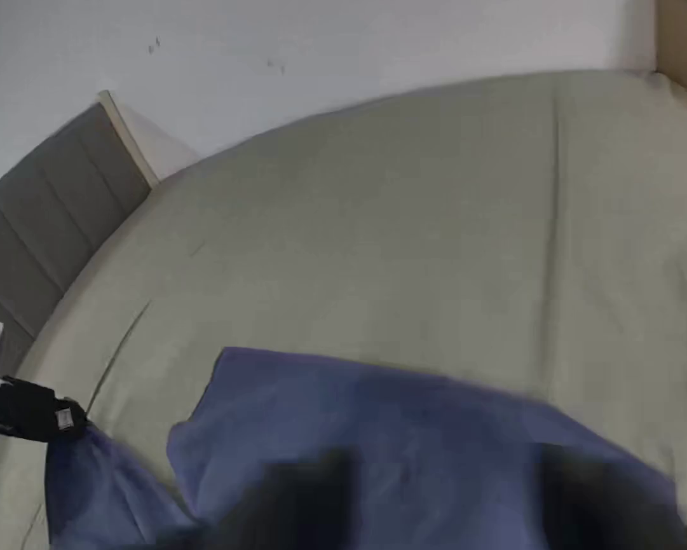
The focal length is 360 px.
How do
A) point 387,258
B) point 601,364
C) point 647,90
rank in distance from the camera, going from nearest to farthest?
point 601,364 < point 387,258 < point 647,90

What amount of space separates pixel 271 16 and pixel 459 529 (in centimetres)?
99.1

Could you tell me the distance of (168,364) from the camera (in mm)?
362

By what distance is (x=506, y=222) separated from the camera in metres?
0.312

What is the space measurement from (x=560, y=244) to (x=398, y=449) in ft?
0.697

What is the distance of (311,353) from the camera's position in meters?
0.287

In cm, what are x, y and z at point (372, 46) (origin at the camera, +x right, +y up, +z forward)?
(3.6, 53.1, 74.5)

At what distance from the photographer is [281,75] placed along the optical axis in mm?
844

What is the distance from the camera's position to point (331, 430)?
227 millimetres

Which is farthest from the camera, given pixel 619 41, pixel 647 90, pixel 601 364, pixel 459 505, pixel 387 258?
pixel 619 41

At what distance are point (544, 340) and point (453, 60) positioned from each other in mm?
746

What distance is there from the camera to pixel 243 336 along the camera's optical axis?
340 millimetres

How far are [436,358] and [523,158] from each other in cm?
29.4

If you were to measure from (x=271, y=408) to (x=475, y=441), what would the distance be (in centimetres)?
15.4

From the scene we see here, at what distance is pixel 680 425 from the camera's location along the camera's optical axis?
0.418ft

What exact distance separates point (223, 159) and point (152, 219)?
24.1cm

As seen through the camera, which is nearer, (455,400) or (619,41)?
(455,400)

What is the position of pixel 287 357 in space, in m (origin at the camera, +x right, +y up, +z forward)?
(-0.048, -0.066, 0.296)

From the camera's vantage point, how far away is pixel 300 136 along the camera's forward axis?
30.77 inches

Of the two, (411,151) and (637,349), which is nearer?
(637,349)

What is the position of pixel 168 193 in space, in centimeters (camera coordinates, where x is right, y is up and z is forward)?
(-49.1, 22.2, 93.2)

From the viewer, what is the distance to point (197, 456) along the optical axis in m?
0.255

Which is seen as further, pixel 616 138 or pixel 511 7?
pixel 511 7
